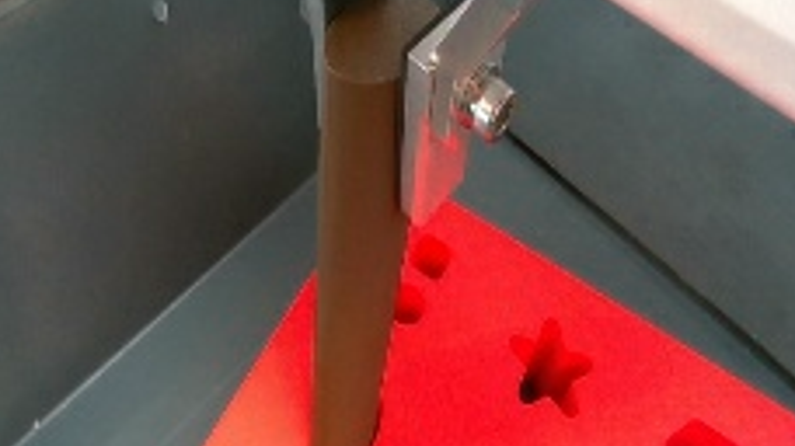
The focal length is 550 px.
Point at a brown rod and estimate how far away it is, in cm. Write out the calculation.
Position in the image: (360, 228)
Opposite edges: (320, 225), (403, 236)
Size in the image = √((403 − 320)² + (236 − 225)²) = 84 px
Physical size ≈ 2.2 cm
Distance from the camera = focal length × physical size ÷ size in the image = 550 × 2.2 ÷ 84 = 14.4 cm
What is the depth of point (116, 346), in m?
0.308
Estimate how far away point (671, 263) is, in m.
0.324
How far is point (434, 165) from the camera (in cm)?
12.4
